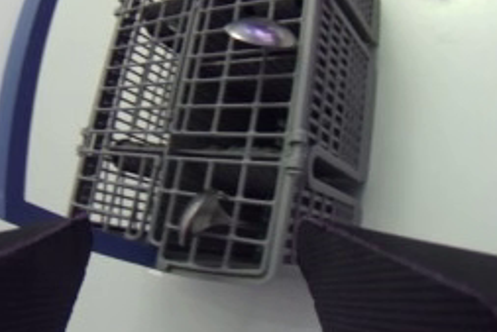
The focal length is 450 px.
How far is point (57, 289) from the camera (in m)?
0.085
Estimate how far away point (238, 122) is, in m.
0.228
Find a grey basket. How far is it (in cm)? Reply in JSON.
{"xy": [232, 118], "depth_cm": 22.5}
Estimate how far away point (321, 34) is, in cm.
22.4
